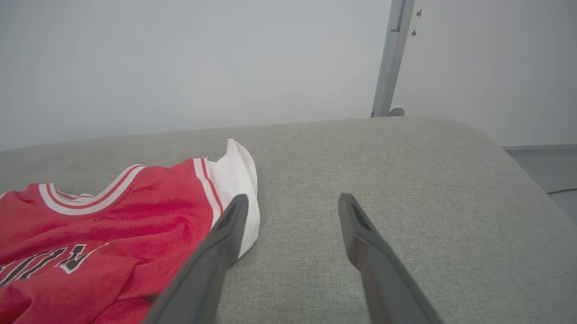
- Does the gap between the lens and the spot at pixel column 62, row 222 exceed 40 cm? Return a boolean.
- False
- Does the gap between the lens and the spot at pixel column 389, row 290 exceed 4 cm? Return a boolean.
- True
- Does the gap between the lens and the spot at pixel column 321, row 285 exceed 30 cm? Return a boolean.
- False
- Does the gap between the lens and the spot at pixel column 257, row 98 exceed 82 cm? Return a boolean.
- False
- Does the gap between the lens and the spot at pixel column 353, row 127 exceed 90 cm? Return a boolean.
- False
